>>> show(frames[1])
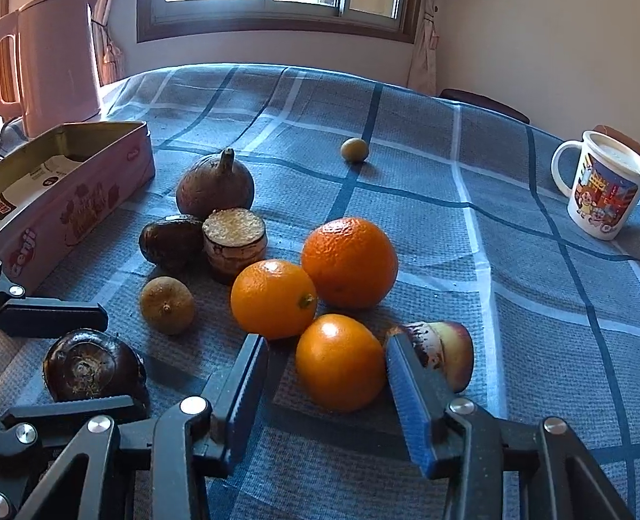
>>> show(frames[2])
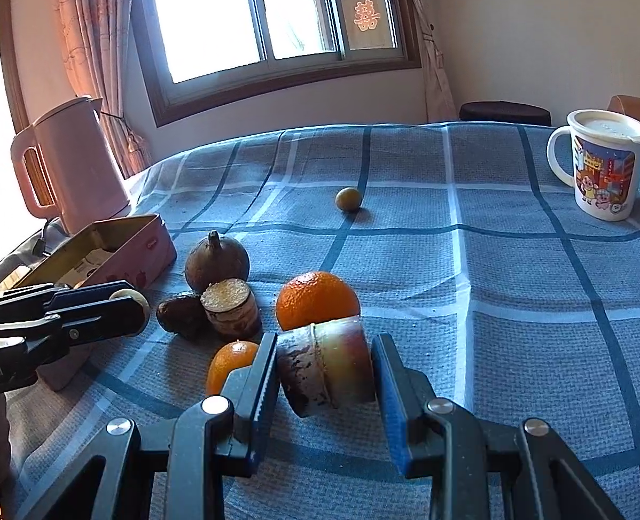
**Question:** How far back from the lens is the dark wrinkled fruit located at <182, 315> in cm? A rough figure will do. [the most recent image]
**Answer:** 20 cm

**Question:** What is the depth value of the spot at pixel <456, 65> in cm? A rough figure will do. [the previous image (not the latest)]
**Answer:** 201 cm

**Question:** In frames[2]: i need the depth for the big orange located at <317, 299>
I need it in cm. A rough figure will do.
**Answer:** 17 cm

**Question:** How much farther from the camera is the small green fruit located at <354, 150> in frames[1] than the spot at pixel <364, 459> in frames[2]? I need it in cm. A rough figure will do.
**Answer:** 18 cm

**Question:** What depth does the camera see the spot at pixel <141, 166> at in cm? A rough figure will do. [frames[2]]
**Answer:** 102 cm

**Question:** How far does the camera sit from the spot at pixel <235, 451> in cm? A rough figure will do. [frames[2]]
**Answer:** 7 cm

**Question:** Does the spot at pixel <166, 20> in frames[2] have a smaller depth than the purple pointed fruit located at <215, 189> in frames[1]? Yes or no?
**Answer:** no

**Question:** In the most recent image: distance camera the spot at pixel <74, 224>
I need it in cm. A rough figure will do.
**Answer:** 44 cm

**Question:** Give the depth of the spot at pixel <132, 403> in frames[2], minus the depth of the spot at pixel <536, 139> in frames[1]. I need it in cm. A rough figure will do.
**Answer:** -17 cm

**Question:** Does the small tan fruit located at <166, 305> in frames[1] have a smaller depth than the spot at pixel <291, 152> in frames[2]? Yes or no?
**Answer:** yes

